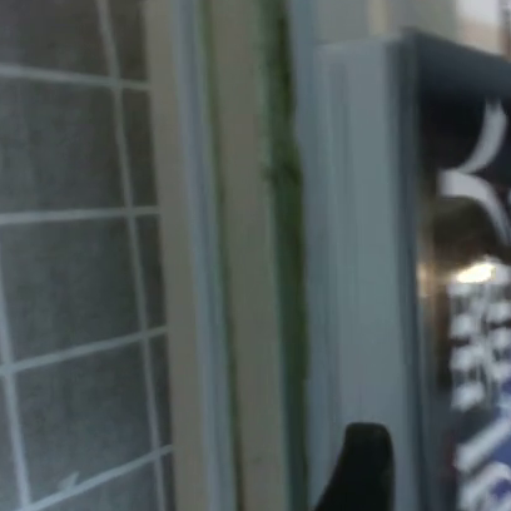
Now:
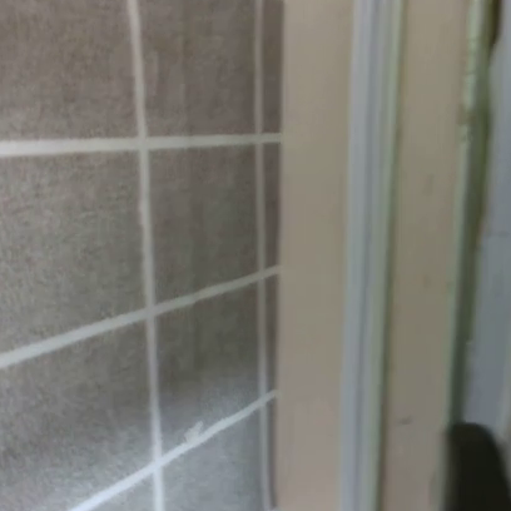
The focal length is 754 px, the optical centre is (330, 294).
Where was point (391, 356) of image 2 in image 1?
[239, 394]
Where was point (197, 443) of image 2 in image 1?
[74, 493]
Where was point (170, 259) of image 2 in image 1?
[29, 321]
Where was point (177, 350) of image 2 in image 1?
[42, 404]
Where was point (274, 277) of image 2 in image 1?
[162, 336]
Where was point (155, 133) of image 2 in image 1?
[3, 210]
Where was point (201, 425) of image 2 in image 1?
[77, 476]
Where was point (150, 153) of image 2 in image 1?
out of view
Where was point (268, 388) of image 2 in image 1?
[162, 443]
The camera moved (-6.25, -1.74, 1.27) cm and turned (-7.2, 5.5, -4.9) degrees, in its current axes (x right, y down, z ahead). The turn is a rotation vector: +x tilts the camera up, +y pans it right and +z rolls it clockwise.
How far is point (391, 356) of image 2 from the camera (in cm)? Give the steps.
Same point in image 1: (239, 394)
Lens distortion: small
Corrected for the turn = (239, 394) rotated by (7.2, -5.5, 4.9) degrees = (161, 288)
Parallax in x = 161 - 391 = -230 px
Pixels from centre = 161 - 330 = -169 px
Depth = (focal length × move right - pixels from centre × move ahead) / parallax = (754 × (-6.25) - (-169) × 1.27) / (-230) = (-4712.5 - (-214.63)) / (-230) = -4497.87 / (-230) = 19.6 cm
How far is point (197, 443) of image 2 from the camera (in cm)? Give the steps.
Same point in image 1: (74, 493)
Lens distortion: small
Corrected for the turn = (74, 493) rotated by (7.2, -5.5, 4.9) degrees = (-15, 374)
Parallax in x = -15 - 197 = -212 px
Pixels from centre = -15 - 330 = -345 px
Depth = (focal length × move right - pixels from centre × move ahead) / parallax = (754 × (-6.25) - (-345) × 1.27) / (-212) = (-4712.5 - (-438.15)) / (-212) = -4274.35 / (-212) = 20.2 cm
